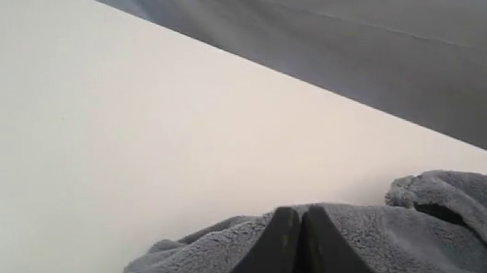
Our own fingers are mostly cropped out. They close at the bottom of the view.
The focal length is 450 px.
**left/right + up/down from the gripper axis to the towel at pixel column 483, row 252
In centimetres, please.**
right by 11.9 and down by 9.4

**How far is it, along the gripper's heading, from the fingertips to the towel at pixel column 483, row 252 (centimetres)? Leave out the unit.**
14.1

